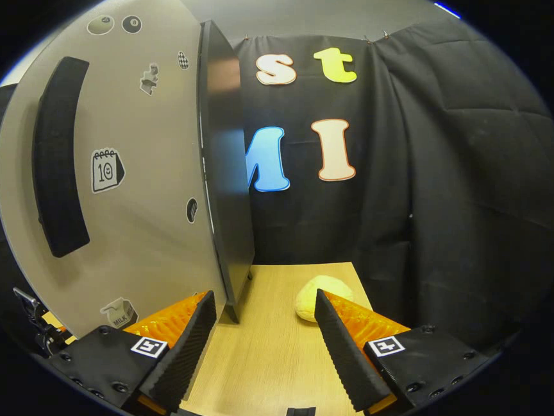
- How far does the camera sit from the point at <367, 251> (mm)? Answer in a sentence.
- From where the picture was taken, the point at <367, 251> is about 847 millimeters away.
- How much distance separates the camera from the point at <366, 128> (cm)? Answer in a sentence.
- The point at <366, 128> appears at a camera distance of 75.6 centimeters.
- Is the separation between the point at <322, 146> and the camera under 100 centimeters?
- Yes
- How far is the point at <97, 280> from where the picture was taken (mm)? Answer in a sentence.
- From the lens, the point at <97, 280> is about 116 millimeters away.
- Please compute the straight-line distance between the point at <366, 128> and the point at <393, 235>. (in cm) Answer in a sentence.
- The segment joining the point at <366, 128> and the point at <393, 235> has a length of 53.2 centimeters.
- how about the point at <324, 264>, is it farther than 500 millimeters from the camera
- Yes
